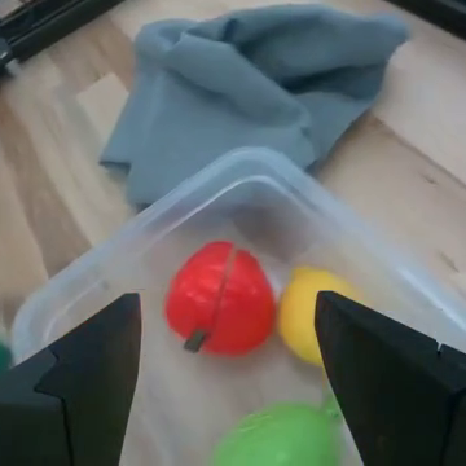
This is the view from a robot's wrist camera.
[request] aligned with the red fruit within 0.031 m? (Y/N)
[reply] N.
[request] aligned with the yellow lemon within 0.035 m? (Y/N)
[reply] N.
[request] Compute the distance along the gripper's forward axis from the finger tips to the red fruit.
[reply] 0.090 m.
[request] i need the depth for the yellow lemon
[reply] 0.217 m.
